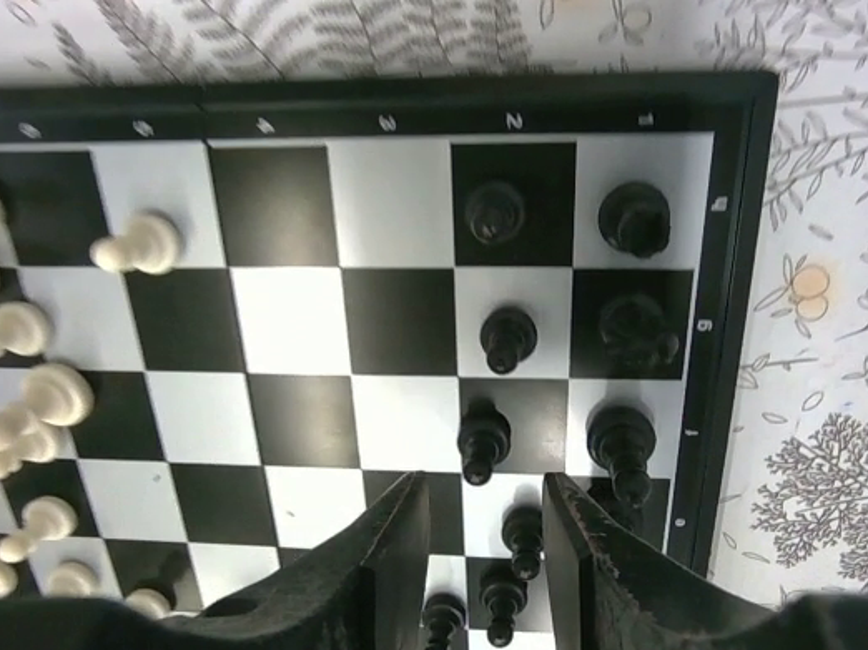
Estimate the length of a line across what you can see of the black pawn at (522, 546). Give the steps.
Real size: about 2.2 cm
Edge pixels: (520, 507), (524, 578)
Size in pixels = sqrt((524 - 520)^2 + (578 - 507)^2) = 71 px
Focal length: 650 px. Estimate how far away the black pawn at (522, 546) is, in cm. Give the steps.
Depth = focal length * real size / size in pixels = 650 * 2.2 / 71 = 20.1 cm
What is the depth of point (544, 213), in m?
0.17
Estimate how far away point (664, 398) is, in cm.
18.5
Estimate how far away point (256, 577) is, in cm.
22.6
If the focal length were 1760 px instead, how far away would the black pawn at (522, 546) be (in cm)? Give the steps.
Depth = focal length * real size / size in pixels = 1760 * 2.2 / 71 = 54.5 cm
